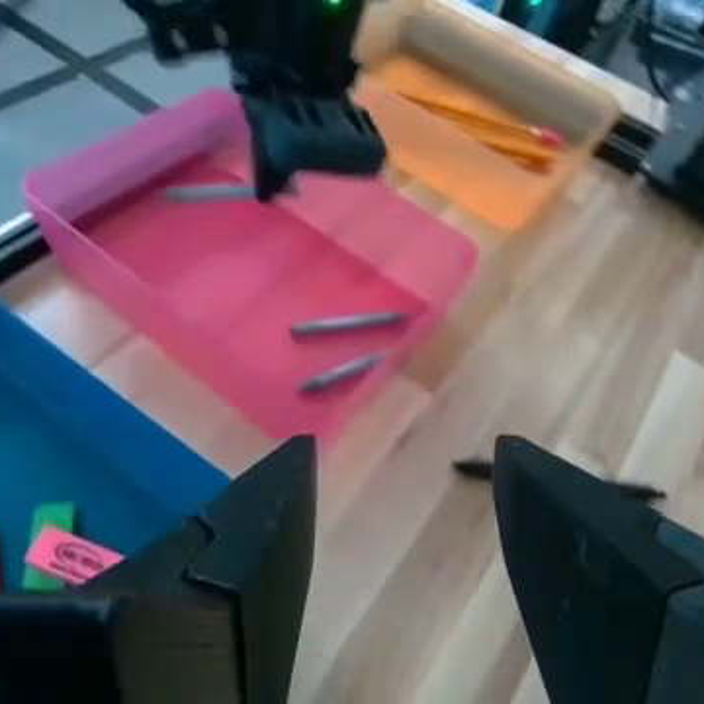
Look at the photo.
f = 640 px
Lining my fingers up with the pink eraser at (65, 556) takes a sideways move of 15.9 cm left.
Ignoring sideways offset, the pink eraser at (65, 556) is ahead of the fingertips along the tool axis by 16.8 cm.
To face the pink eraser at (65, 556) head-on, the arm should shift in its camera frame down.
